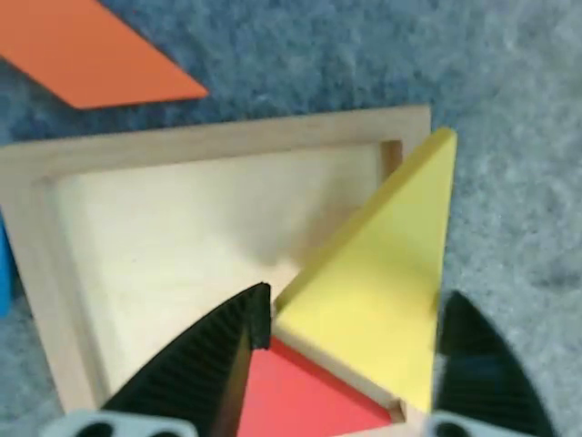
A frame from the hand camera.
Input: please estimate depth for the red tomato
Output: I can't find the red tomato in this picture.
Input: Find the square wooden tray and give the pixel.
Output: x=210, y=137
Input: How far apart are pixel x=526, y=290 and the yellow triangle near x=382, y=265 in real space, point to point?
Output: approximately 78 millimeters
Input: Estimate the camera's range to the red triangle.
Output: approximately 138 millimeters
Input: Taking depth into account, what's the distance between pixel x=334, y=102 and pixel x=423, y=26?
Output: approximately 35 millimeters
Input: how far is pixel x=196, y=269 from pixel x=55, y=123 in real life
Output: approximately 57 millimeters
